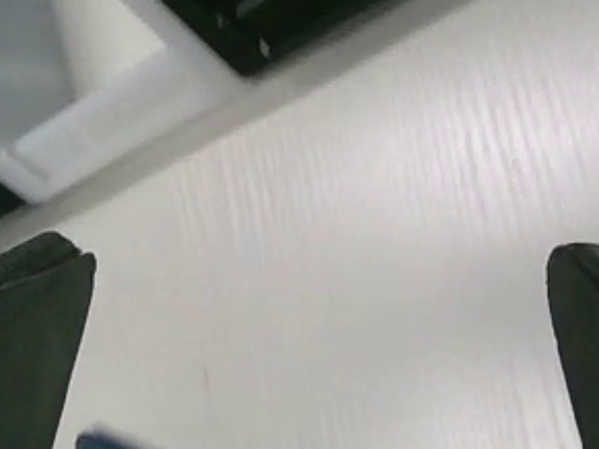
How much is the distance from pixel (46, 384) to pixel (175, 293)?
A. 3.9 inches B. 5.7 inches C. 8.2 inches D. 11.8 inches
C
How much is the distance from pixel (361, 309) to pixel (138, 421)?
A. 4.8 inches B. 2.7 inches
A
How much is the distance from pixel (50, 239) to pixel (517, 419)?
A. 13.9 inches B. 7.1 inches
B
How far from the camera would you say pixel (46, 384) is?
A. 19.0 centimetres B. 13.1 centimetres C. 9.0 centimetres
B
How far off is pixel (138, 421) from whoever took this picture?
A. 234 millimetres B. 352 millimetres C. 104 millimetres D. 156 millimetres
B
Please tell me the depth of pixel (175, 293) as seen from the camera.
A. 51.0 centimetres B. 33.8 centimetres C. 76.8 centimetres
B
